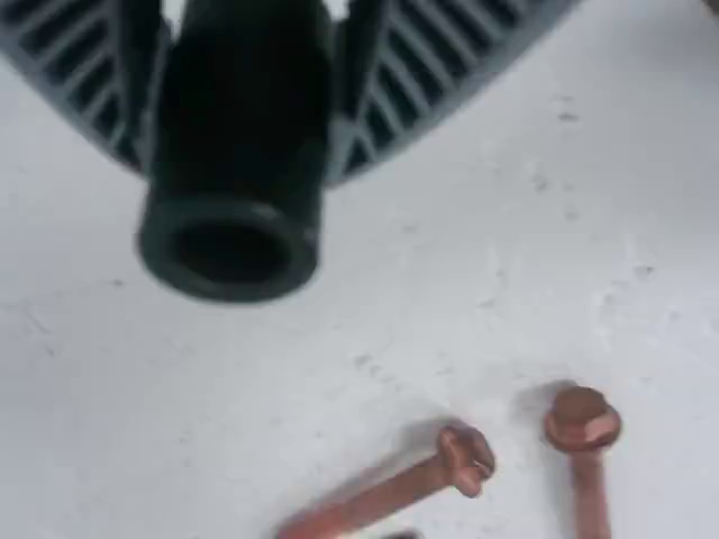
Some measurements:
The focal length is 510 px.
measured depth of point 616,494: 0.20 metres
